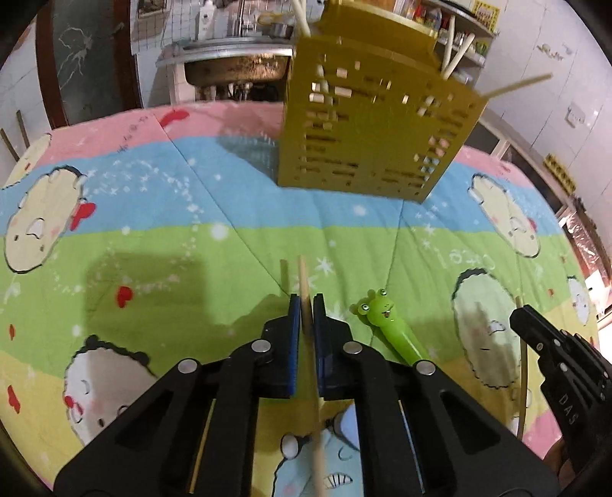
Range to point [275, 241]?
16.2 centimeters.
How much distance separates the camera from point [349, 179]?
19.5 centimeters.
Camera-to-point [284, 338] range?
8.0 centimeters.
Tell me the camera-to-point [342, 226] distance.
18.2 centimeters.
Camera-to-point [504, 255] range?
19.9 centimeters.
